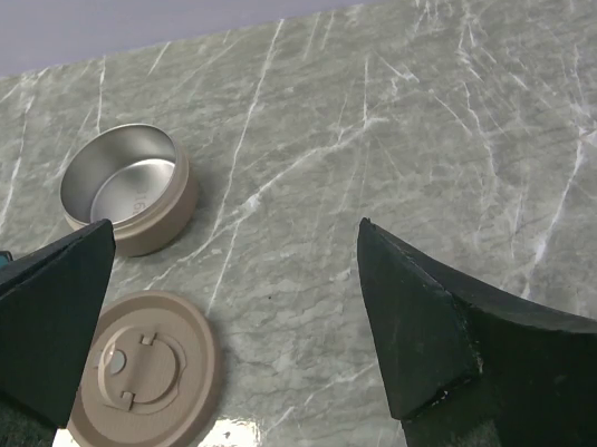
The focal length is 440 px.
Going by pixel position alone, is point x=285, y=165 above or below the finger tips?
above

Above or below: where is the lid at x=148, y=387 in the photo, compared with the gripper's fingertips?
below

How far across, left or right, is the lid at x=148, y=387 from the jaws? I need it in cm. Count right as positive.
-6.3

